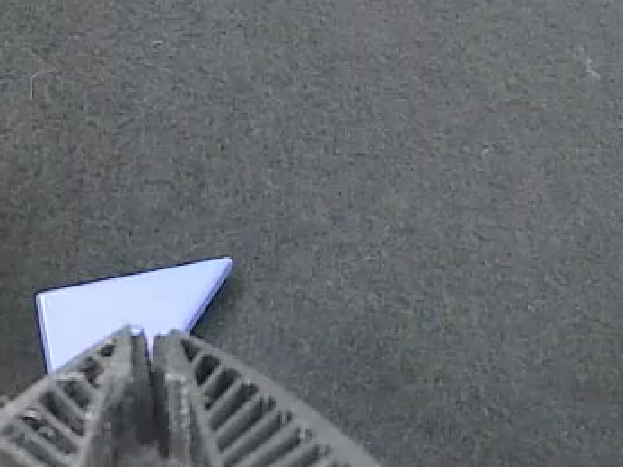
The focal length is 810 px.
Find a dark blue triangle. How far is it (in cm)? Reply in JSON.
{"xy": [144, 297], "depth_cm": 19.3}
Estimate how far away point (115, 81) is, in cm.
22.7
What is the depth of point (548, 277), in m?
0.21
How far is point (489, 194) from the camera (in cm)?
22.0
